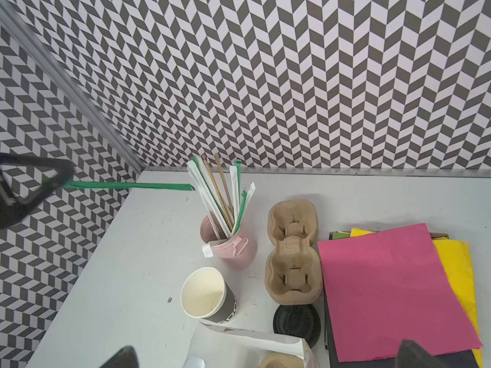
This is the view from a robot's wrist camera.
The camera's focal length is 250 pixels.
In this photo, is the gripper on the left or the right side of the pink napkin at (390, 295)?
left
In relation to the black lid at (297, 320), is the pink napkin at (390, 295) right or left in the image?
right
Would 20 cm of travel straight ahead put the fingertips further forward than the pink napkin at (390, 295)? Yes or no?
no
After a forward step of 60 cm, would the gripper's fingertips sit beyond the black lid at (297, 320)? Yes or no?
yes
